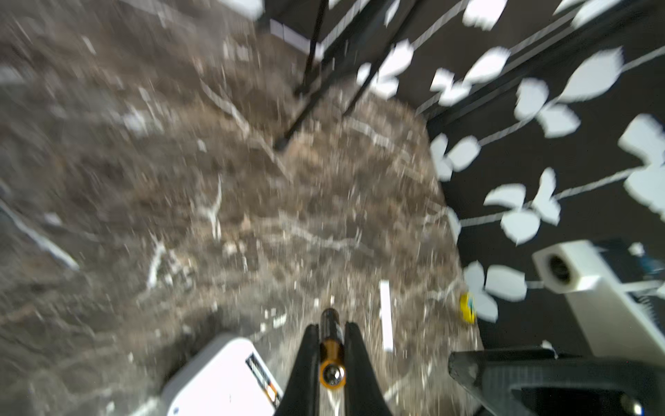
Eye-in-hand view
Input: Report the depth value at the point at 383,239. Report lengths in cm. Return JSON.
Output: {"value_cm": 45.9}
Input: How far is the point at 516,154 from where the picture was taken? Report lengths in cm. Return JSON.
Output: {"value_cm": 62.3}
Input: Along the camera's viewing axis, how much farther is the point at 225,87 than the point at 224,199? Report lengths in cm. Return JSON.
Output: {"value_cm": 4.5}
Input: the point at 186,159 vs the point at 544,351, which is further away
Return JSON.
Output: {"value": "point at 186,159"}
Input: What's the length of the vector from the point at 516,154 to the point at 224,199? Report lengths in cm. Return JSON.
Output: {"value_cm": 72.9}
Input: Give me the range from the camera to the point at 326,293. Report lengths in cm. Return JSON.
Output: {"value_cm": 33.9}
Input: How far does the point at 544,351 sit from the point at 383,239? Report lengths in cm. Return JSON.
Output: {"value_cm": 29.0}
